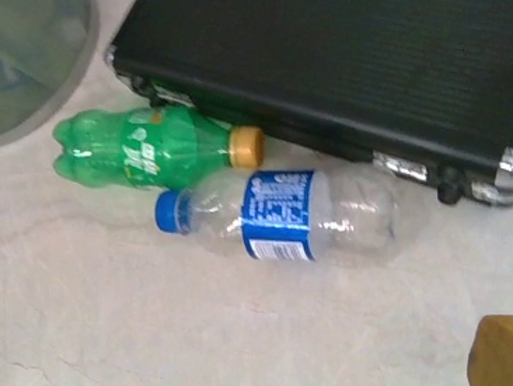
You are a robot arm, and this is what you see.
Which would take fewer copies to span the length of a table: the green bottle at (152,148) or the black case at (376,0)?
the black case
If a lid made to fit the black case at (376,0) were put over the green bottle at (152,148), would it be too small?
no
If the camera rolled a full turn around its lens axis, which side of the image would the green bottle at (152,148) be on, left or right?
left
